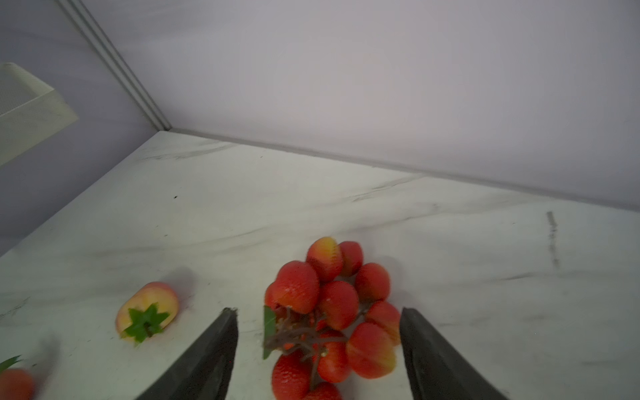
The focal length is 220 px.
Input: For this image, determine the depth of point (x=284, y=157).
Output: Its depth is about 43.1cm.
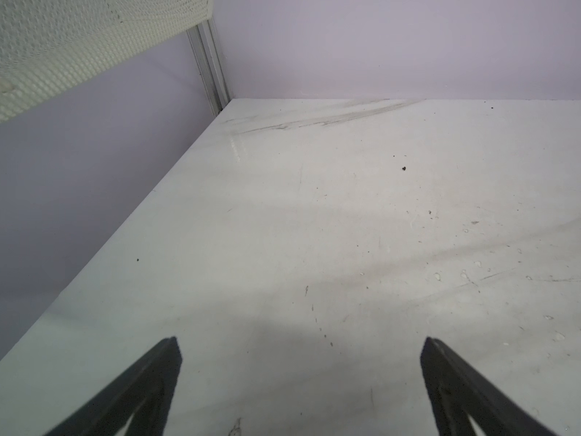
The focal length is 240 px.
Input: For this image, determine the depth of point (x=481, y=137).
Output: Its depth is about 27.1cm.
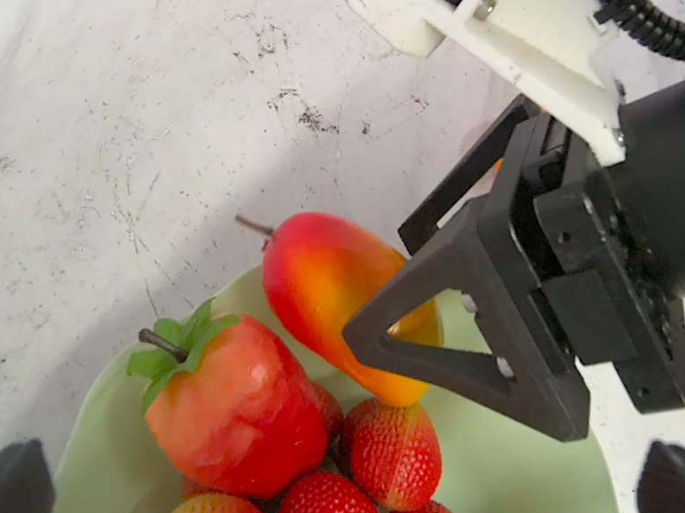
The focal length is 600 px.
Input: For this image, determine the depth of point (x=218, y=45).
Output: Its depth is about 39.5cm.
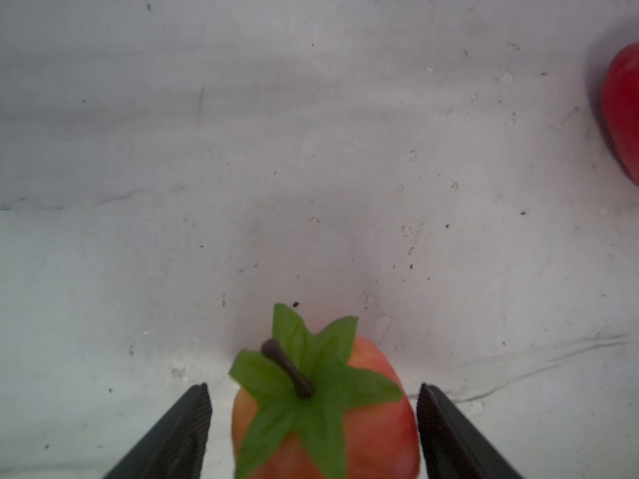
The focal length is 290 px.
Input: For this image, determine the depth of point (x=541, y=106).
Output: Its depth is about 11.7cm.
